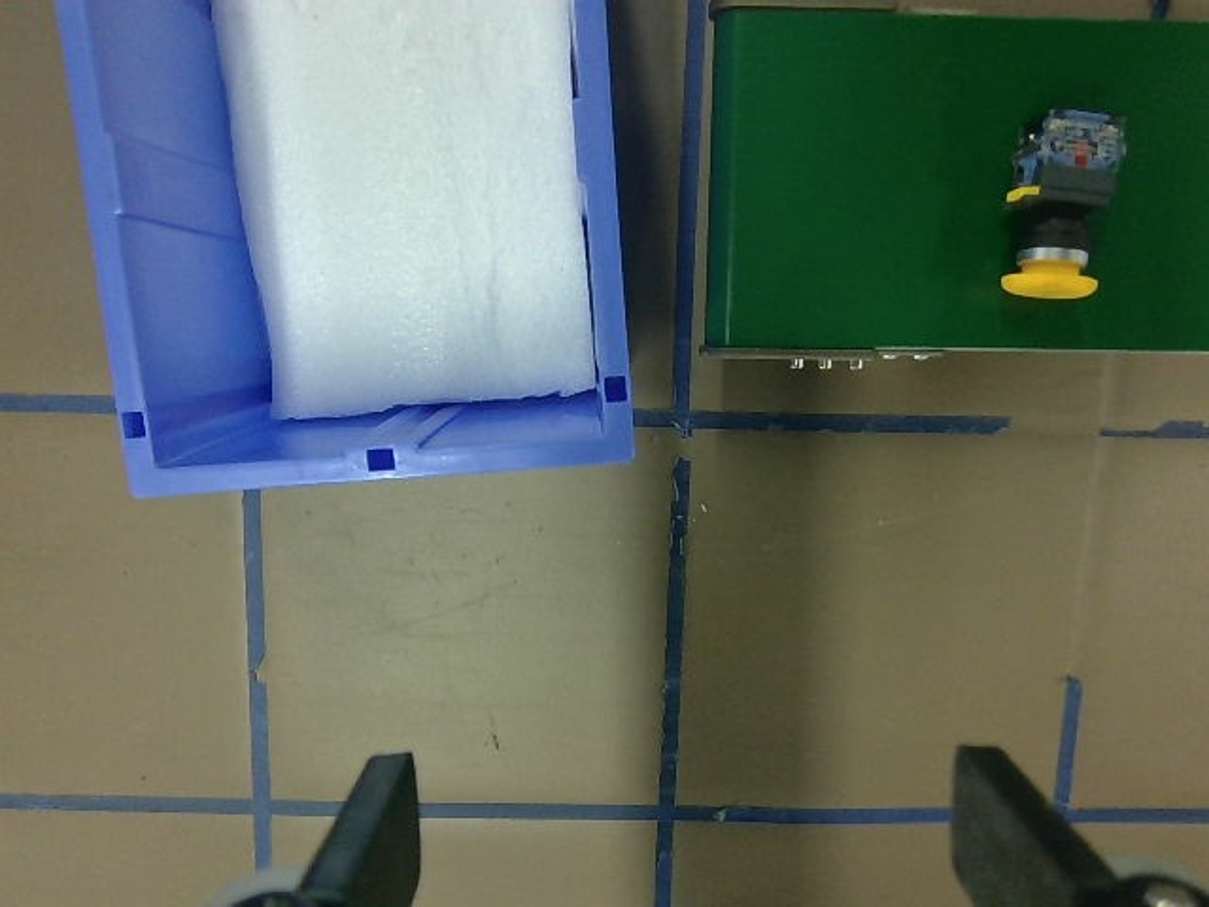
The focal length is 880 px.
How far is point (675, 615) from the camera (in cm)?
51.3
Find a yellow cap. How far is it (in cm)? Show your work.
Pixel: (1043, 278)
Opposite edges: (1004, 276), (1096, 283)
Size in pixels = √((1096 - 1004)² + (283 - 276)²) = 92 px
Physical size ≈ 4.0 cm
Depth = focal length · physical size / size in pixels = 880 · 4.0 / 92 = 38.3 cm
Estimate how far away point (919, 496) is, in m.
0.504
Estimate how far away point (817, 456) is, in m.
0.498
